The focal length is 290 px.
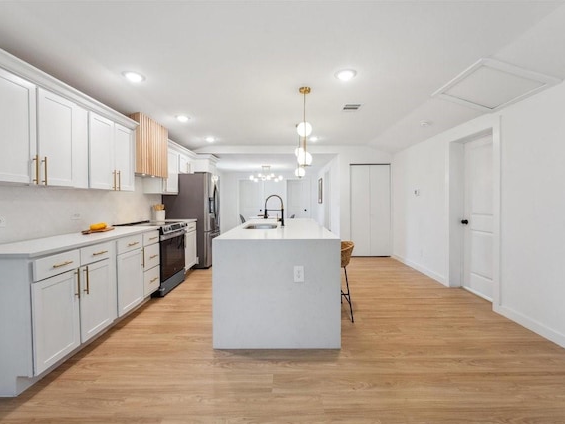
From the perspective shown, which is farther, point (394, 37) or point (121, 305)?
point (121, 305)

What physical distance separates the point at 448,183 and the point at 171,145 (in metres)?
4.45

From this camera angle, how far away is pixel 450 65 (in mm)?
2520

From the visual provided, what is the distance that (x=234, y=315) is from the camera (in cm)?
244

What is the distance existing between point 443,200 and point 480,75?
2104mm

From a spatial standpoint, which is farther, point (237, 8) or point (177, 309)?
point (177, 309)

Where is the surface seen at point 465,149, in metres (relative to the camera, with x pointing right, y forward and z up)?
(2.65, 4.15, 0.91)

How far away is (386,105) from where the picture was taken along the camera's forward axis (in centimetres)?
364

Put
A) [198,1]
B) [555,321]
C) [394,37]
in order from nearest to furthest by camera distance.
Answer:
[198,1]
[394,37]
[555,321]

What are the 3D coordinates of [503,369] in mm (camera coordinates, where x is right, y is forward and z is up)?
(1639, 2120, -1167)

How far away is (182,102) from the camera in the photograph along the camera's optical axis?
3.49m

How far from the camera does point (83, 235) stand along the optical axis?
110 inches

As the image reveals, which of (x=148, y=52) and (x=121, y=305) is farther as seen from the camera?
(x=121, y=305)

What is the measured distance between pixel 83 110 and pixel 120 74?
20.4 inches

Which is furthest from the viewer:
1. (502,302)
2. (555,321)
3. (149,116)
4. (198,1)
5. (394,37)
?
(149,116)

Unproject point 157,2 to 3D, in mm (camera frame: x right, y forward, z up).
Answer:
(-758, 1755, 1273)

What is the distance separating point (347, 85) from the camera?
299 cm

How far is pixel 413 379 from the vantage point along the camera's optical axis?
2016mm

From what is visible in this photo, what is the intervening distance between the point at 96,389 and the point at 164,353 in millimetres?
535

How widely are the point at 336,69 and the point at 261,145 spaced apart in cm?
354

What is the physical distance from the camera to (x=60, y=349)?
2.08 metres

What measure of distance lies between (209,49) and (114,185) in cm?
196

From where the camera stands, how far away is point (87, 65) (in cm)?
253
